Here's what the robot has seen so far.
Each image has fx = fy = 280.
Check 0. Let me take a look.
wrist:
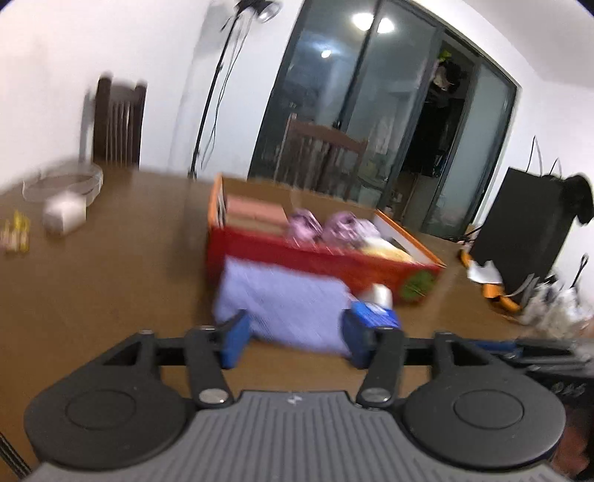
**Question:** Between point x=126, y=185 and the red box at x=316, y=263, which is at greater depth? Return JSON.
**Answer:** {"result": "point x=126, y=185"}

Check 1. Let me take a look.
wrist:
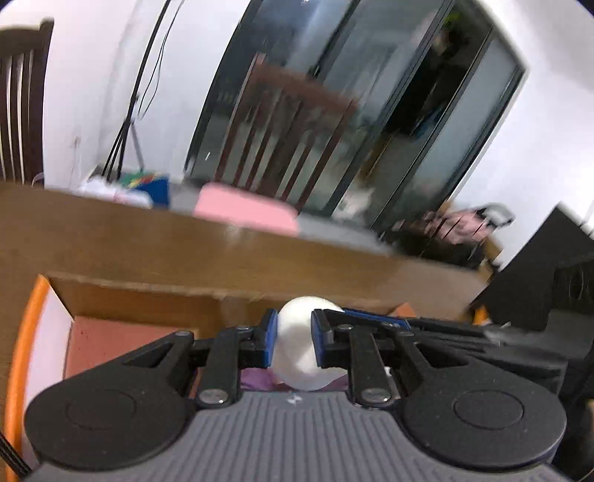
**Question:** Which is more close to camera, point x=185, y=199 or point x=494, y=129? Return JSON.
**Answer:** {"result": "point x=185, y=199"}

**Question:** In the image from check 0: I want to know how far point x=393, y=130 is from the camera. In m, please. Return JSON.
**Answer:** {"result_m": 2.06}

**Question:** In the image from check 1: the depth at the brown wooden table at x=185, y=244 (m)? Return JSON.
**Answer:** {"result_m": 0.31}

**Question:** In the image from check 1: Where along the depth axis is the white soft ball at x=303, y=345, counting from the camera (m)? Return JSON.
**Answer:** {"result_m": 0.16}

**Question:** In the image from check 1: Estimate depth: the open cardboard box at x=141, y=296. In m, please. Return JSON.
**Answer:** {"result_m": 0.16}

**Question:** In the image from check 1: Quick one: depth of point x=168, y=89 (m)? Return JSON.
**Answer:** {"result_m": 1.22}

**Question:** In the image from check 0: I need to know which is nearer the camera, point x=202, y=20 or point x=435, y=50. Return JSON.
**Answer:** {"result": "point x=202, y=20"}

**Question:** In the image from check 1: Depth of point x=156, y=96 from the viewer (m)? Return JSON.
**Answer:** {"result_m": 1.22}

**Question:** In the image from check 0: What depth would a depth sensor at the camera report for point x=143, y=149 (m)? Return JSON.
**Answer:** {"result_m": 1.18}

